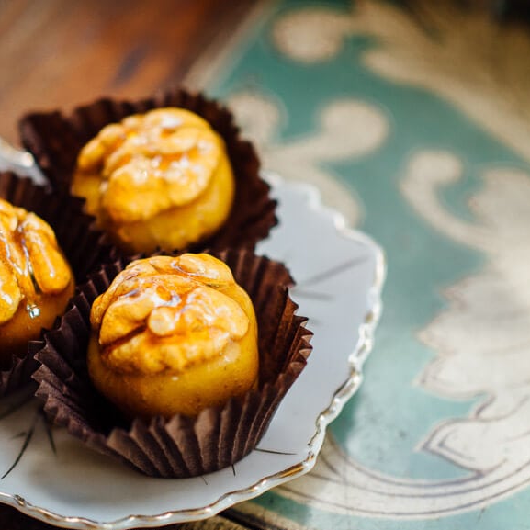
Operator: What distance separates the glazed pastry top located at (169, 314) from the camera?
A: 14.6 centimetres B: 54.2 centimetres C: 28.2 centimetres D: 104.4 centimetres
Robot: C
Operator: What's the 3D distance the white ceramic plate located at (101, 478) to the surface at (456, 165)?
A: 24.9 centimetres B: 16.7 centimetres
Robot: B
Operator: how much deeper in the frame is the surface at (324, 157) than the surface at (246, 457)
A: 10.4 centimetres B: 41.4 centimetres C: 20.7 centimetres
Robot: A
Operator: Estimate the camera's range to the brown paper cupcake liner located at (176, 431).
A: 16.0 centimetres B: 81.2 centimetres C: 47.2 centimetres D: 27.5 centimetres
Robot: D
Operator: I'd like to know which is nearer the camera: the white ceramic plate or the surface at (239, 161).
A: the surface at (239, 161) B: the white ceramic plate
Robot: B
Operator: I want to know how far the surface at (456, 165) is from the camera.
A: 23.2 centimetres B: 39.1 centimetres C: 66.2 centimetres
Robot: B
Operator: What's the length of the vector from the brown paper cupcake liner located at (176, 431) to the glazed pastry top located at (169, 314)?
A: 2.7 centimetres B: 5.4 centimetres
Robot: A
